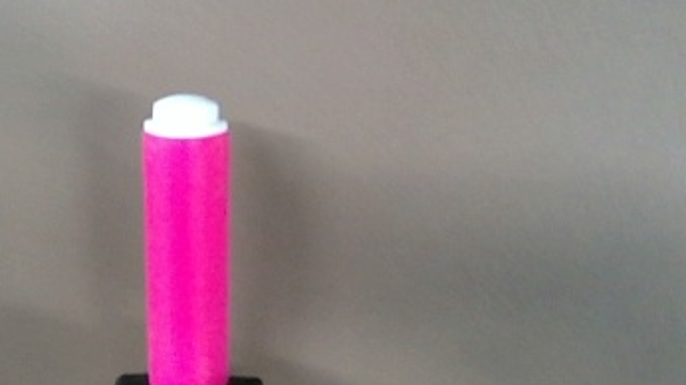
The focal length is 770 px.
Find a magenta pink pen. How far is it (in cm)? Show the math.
Location: (185, 272)
Edges: (147, 358), (228, 358)
Apparent size = 228 − 147 = 81 px
Physical size ≈ 1.5 cm
Distance from the camera = focal length × physical size ÷ apparent size = 770 × 1.5 ÷ 81 = 14.3 cm
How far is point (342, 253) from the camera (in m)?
0.175
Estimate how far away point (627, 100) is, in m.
0.168
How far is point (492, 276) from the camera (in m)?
0.174
